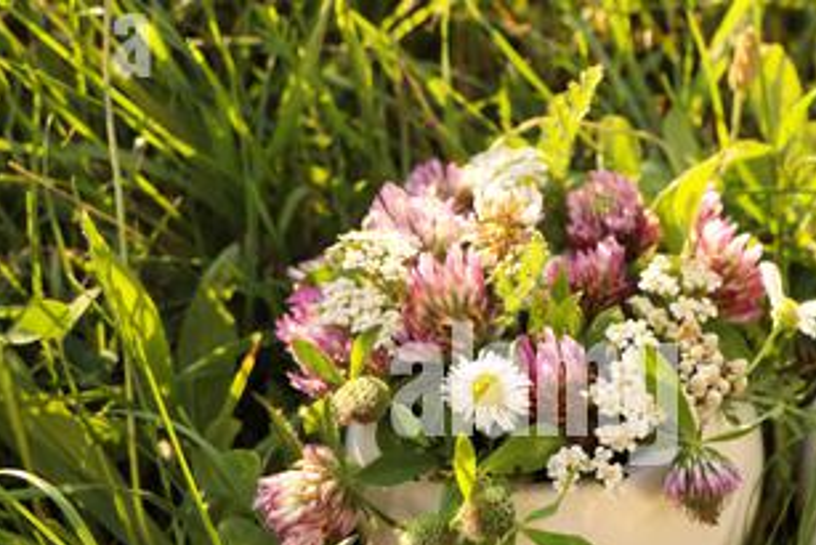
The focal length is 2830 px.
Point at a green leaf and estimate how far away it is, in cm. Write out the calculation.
Location: (131, 309)
Edge pixels: (83, 214), (168, 389)
Apparent size = sqrt((168 - 83)**2 + (389 - 214)**2) = 195 px
Physical size ~ 5.2 cm
Distance = focal length * physical size / apparent size = 2830 * 5.2 / 195 = 75.5 cm
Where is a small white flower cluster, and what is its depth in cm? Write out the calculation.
Location: (615, 410)
Edge pixels: (567, 487), (647, 325)
Apparent size = sqrt((647 - 567)**2 + (487 - 325)**2) = 181 px
Physical size ~ 4.5 cm
Distance = focal length * physical size / apparent size = 2830 * 4.5 / 181 = 70.4 cm
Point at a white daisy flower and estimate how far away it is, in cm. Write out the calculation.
Location: (487, 394)
Edge pixels: (453, 370), (527, 416)
Apparent size = sqrt((527 - 453)**2 + (416 - 370)**2) = 87 px
Physical size ~ 2.1 cm
Distance = focal length * physical size / apparent size = 2830 * 2.1 / 87 = 68.3 cm
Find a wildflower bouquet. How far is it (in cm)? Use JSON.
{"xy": [519, 354], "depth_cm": 70.4}
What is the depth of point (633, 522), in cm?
71.6
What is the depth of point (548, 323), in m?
0.713
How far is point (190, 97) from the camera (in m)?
0.823
